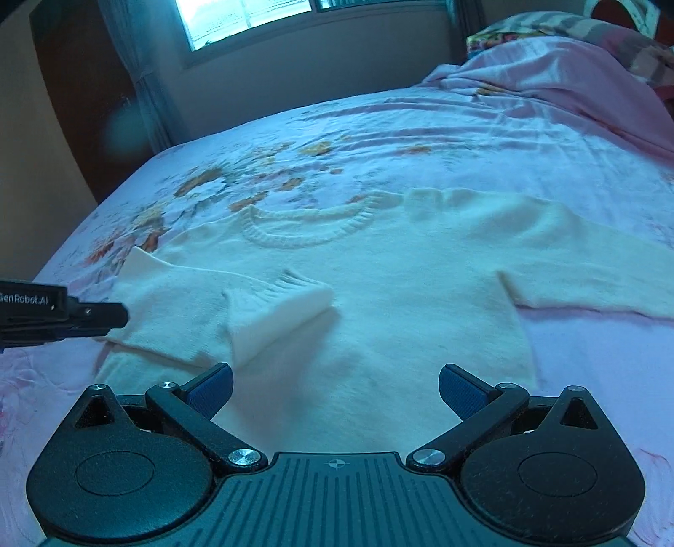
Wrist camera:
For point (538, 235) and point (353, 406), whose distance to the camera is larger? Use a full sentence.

Seen from the camera, of point (538, 235) and point (353, 406) the further one is point (538, 235).

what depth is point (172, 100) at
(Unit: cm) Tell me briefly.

Point (172, 100) appears at a camera distance of 152.5 cm.

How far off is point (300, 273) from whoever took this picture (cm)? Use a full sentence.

From the look of it, point (300, 273) is 28.4 cm from the camera.

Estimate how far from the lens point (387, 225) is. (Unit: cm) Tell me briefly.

Along the camera's viewing axis, point (387, 225) is 31.3 cm out.

